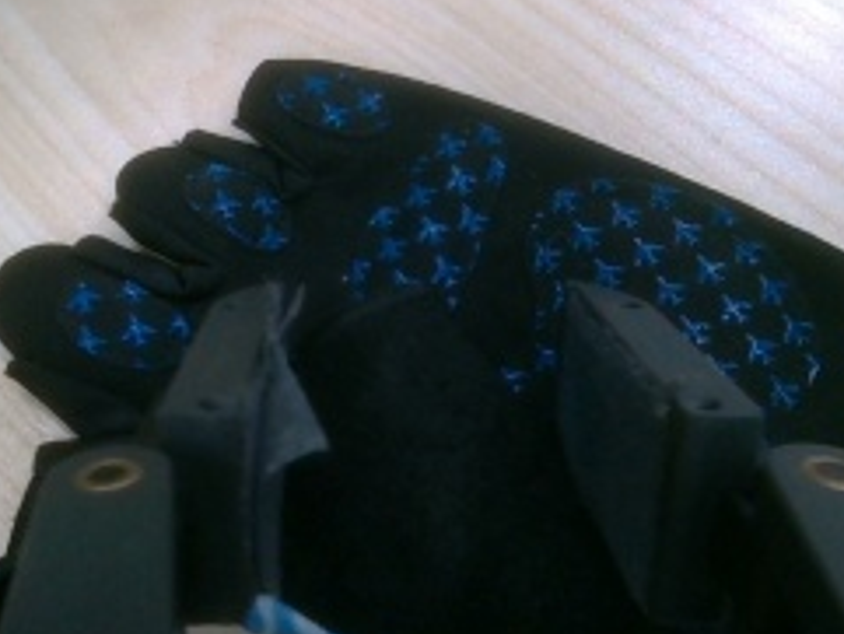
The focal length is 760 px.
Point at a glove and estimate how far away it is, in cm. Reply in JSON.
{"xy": [422, 208], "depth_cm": 10.3}
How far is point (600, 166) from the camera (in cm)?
10.2
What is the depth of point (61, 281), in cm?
11.5
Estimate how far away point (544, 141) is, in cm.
10.5
